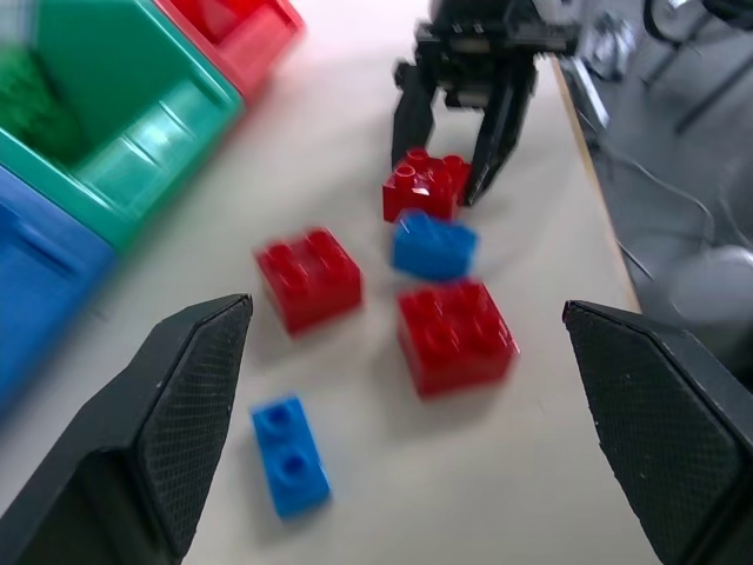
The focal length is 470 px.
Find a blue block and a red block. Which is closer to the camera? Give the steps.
Blue block: at (299, 485), depth ≈ 13.0 cm
Red block: at (453, 334), depth ≈ 15.6 cm
Comparison: 13.0 < 15.6
Answer: blue block
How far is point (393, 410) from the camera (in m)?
0.156
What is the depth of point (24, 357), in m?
0.138
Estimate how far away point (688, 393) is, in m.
0.065
